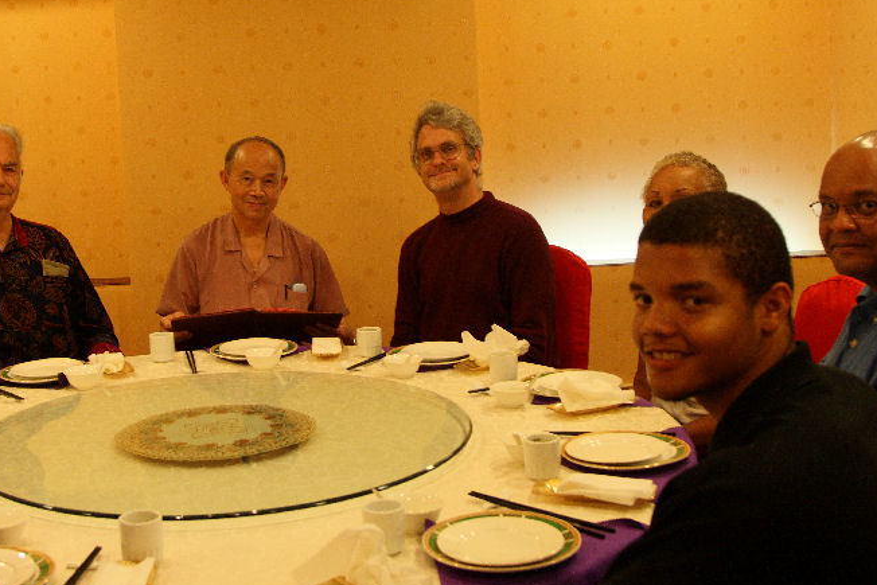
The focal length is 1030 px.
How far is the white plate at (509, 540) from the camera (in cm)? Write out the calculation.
Opposite edges: (430, 541), (570, 541)
Actual span ≈ 21.4 cm
Span in pixels = 570 − 430 = 140 px
Distance = focal length × actual span ÷ span in pixels = 1030 × 21.4 ÷ 140 = 157.4 cm
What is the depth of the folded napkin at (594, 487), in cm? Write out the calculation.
Opposite edges: (545, 483), (656, 494)
Actual span ≈ 18.8 cm
Span in pixels = √((656 − 545)² + (494 − 483)²) = 112 px
Distance = focal length × actual span ÷ span in pixels = 1030 × 18.8 ÷ 112 = 172.9 cm
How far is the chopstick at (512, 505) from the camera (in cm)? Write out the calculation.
Opposite edges: (467, 494), (615, 533)
Actual span ≈ 24.2 cm
Span in pixels = √((615 − 467)² + (533 − 494)²) = 153 px
Distance = focal length × actual span ÷ span in pixels = 1030 × 24.2 ÷ 153 = 162.9 cm
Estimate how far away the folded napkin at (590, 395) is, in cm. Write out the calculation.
Opposite edges: (558, 396), (632, 392)
Actual span ≈ 16.4 cm
Span in pixels = √((632 − 558)² + (396 − 392)²) = 74 px
Distance = focal length × actual span ÷ span in pixels = 1030 × 16.4 ÷ 74 = 228.3 cm
